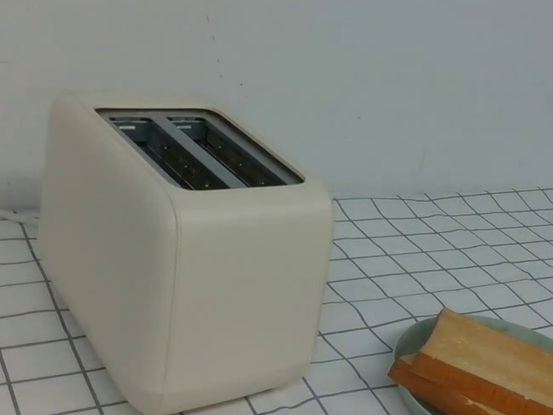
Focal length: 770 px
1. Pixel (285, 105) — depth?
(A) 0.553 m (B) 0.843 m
(B) 0.843 m
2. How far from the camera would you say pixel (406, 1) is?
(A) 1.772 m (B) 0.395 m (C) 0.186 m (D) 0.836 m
(D) 0.836 m
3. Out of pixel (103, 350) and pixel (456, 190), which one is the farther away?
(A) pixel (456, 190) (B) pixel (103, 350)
(A) pixel (456, 190)
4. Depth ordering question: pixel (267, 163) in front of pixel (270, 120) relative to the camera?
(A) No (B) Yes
(B) Yes
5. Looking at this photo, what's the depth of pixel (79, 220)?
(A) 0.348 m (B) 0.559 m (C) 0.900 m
(B) 0.559 m
